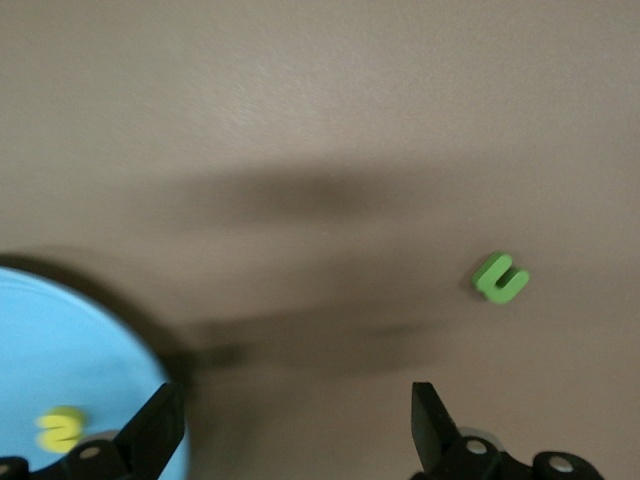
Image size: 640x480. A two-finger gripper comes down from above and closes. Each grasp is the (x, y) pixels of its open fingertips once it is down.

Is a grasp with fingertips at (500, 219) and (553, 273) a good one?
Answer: No

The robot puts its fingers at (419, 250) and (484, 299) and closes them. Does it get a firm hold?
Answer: No

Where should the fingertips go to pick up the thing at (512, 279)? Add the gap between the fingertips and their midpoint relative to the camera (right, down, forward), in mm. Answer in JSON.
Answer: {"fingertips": [[469, 253], [524, 302]], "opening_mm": 46, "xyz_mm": [97, 19, 214]}

